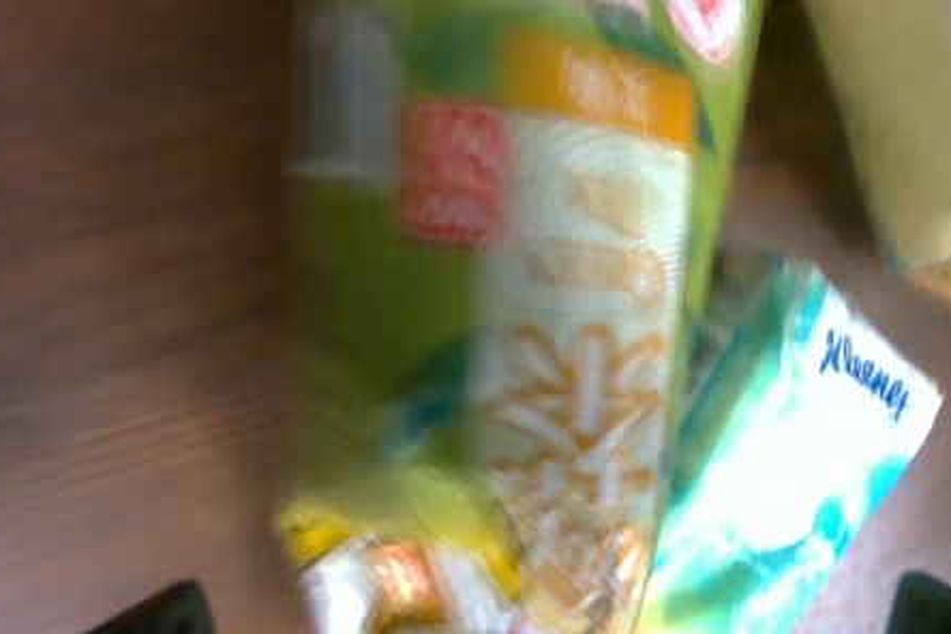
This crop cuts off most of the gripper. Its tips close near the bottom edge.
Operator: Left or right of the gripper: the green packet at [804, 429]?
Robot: Right
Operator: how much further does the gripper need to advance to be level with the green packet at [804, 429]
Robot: ~0.036 meters
